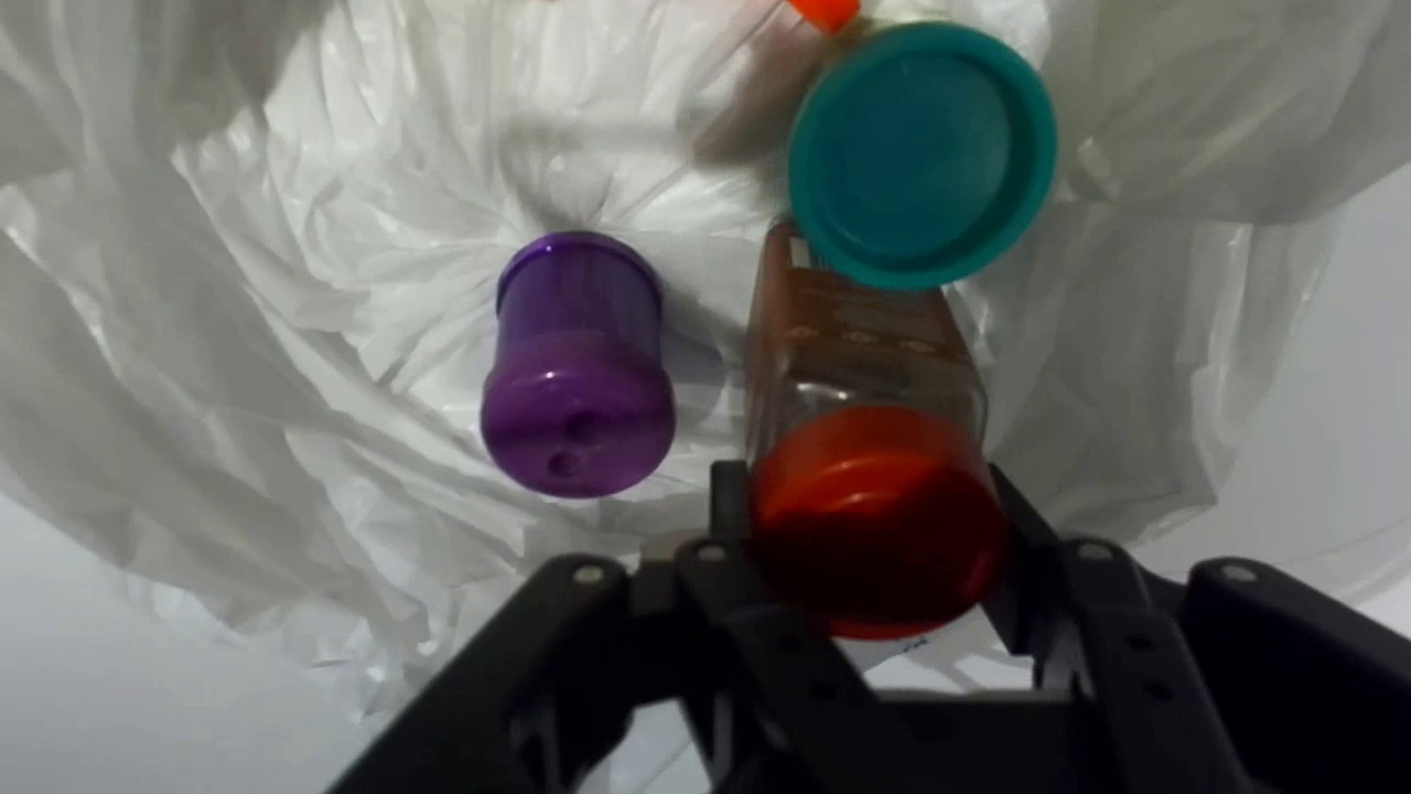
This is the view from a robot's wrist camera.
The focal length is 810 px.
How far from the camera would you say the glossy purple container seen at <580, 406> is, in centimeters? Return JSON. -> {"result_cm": 18.3}
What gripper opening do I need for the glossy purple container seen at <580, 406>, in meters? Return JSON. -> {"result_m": 0.038}
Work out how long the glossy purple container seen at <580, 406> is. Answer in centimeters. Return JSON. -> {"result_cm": 7.2}
